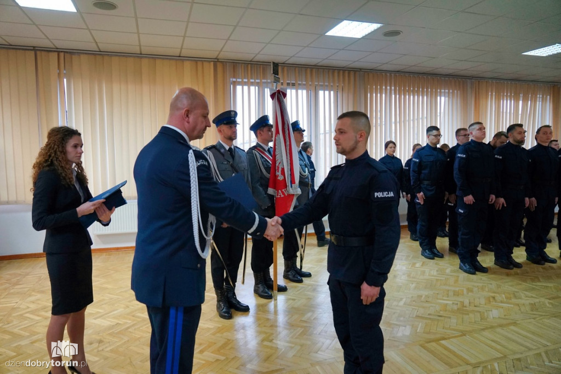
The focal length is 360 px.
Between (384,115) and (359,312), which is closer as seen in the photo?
(359,312)

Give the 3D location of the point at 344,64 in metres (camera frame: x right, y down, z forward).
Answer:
(1.15, -2.17, 6.43)

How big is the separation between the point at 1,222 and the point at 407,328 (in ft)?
18.1

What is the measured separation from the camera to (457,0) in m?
3.87

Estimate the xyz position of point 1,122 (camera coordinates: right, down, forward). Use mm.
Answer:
(-3927, -913, 5070)

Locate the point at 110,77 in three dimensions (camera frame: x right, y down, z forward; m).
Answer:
(-2.58, -1.66, 5.47)

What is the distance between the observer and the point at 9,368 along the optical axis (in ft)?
7.60

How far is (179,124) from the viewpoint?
1.64 metres

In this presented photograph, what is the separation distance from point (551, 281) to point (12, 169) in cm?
704

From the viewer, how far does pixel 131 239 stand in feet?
18.8

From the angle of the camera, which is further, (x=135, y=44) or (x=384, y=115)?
(x=384, y=115)

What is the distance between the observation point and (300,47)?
541 cm

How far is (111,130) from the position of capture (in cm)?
552

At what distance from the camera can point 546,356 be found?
241 centimetres

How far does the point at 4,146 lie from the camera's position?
5.11 meters

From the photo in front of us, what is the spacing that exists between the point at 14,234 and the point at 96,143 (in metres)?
1.72

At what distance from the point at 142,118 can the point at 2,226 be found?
98.7 inches

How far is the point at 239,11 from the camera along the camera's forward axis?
4.02 m

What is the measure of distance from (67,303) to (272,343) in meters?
1.37

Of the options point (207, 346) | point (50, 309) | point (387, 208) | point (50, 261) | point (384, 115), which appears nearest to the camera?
point (387, 208)

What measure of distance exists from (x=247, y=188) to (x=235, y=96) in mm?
4279

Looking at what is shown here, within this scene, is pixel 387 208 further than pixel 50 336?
No

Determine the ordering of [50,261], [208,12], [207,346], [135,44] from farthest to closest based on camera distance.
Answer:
[135,44] > [208,12] > [207,346] > [50,261]
